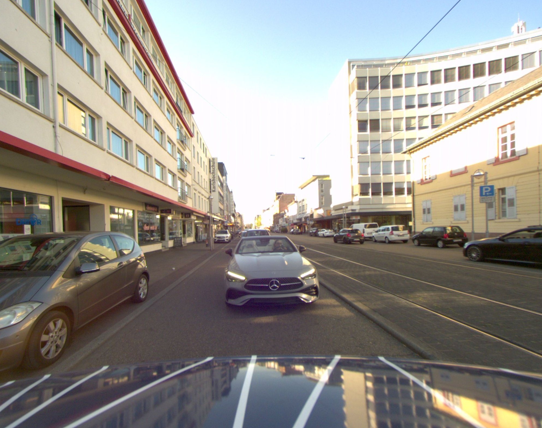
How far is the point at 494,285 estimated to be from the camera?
6635mm

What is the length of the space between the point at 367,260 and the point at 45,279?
440 inches

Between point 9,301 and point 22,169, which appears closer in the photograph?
point 9,301

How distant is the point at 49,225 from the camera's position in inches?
299

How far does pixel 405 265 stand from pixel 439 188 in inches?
626

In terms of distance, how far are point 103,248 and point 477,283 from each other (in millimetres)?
8871

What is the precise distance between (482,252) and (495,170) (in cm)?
1098

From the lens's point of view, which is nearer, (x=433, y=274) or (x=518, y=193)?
(x=433, y=274)

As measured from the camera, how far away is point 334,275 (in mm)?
8299

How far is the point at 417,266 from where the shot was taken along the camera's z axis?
31.5 ft

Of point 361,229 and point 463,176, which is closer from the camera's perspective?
point 463,176

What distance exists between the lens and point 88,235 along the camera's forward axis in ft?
37.6

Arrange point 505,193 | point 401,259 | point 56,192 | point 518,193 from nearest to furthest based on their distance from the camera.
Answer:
point 56,192 < point 401,259 < point 518,193 < point 505,193

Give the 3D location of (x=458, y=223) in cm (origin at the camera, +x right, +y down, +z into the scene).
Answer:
(1464, 81, 2057)

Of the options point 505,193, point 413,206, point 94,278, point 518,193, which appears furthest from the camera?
point 413,206

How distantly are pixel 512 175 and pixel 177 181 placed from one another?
24.5 meters

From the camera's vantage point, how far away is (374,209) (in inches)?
1526

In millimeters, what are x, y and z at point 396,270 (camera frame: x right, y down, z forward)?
(4351, 2001, 8855)

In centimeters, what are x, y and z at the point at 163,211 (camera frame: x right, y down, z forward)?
(-799, -14, 1781)

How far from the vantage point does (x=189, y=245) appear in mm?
25662

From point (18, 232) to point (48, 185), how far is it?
1781 millimetres

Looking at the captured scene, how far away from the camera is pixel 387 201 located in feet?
127

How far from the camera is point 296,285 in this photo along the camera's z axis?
14.1 ft
